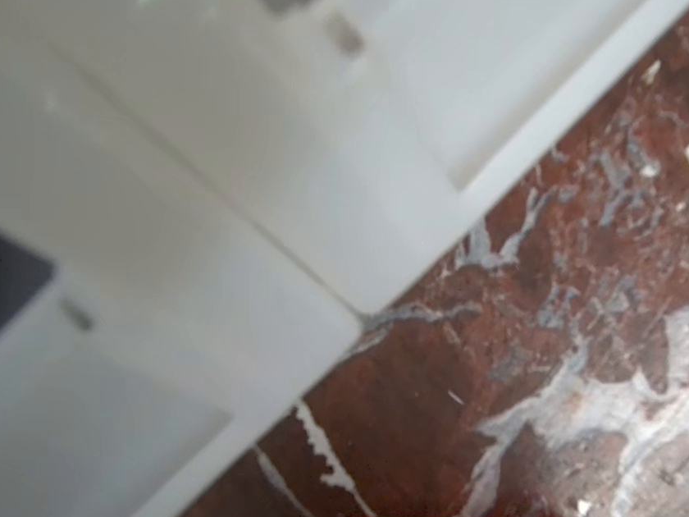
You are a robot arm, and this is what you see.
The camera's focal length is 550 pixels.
Prompt: Is the gap between the camera and point (249, 32) smaller than 8 cm?
Response: Yes

Prompt: Is the gap between the camera and point (581, 405) smaller than 20 cm?
Response: Yes

Prompt: Is the gap between the camera and point (567, 316) smaller than 4 cm?
Response: No

Prompt: Is the gap between the camera and point (463, 421) smaller than 4 cm?
Response: No

Prompt: Is the gap between the camera and point (603, 439) smaller than 19 cm?
Response: Yes

